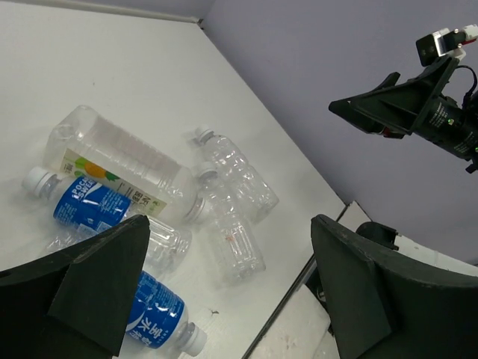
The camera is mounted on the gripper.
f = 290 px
Q: Euclidean distance, fingertips → the blue-labelled bottle at (153, 318)? Measure in millimeters.
A: 227 mm.
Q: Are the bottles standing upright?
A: No, they are lying down.
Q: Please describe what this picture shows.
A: Several plastic bottles lie on their sides on a white table, with dark gripper fingers in the foreground and another black gripper at the upper right.
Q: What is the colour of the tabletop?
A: White
